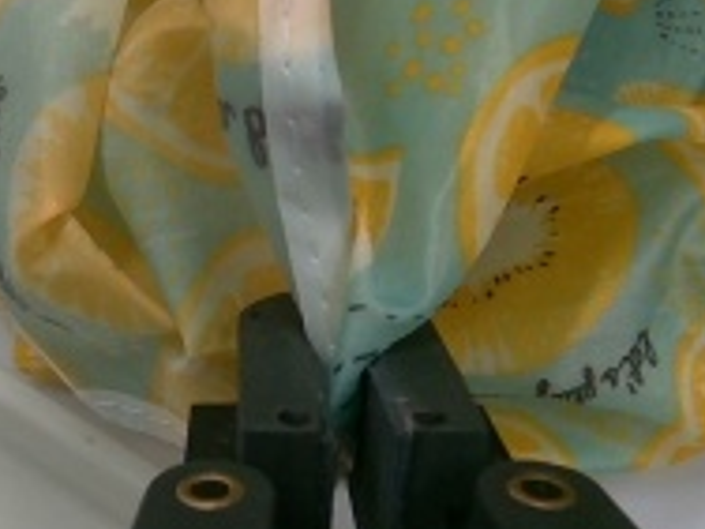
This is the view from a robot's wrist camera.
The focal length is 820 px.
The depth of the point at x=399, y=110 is 9.0 centimeters.
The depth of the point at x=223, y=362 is 11.1 centimeters.
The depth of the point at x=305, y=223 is 9.0 centimeters.
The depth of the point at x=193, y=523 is 6.5 centimeters.
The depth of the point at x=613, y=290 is 14.2 centimeters.
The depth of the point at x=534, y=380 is 13.2 centimeters.
